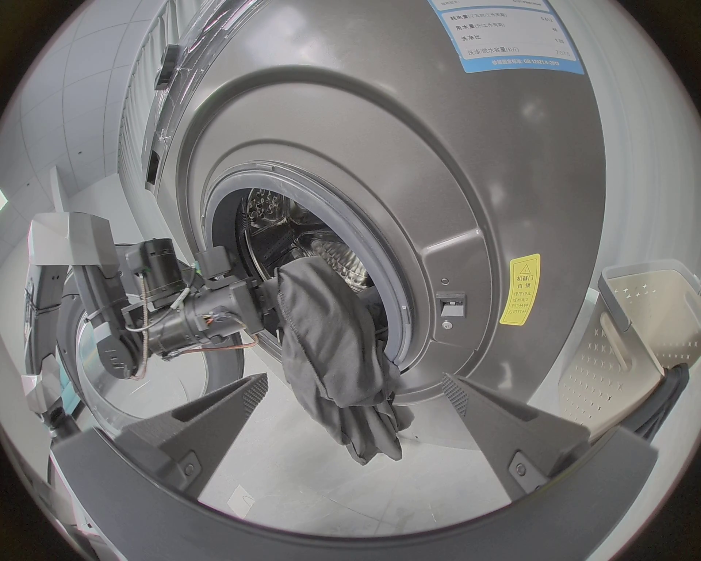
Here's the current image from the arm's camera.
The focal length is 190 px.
**how much deeper in the frame is the point at (217, 371) than the point at (389, 189)
A: 6 cm B: 21 cm C: 11 cm D: 3 cm**
B: 21 cm

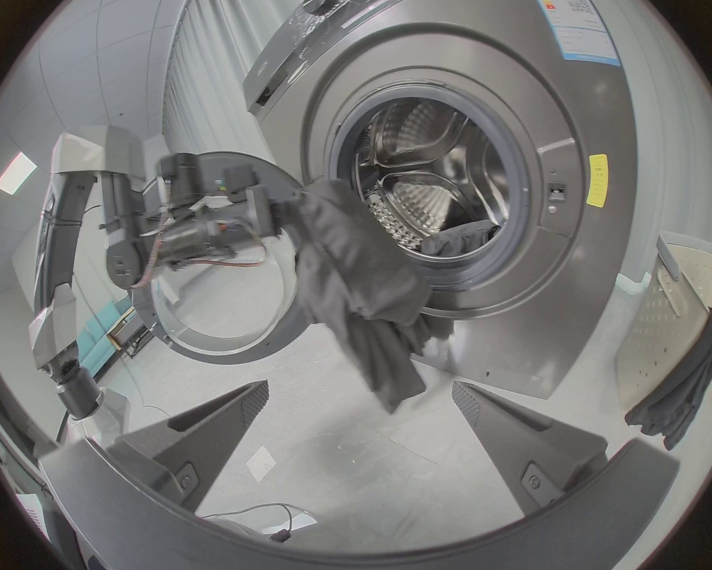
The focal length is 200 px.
**how much deeper in the frame is the point at (411, 232) than the point at (182, 180)
A: 48 cm B: 100 cm**
A: 48 cm

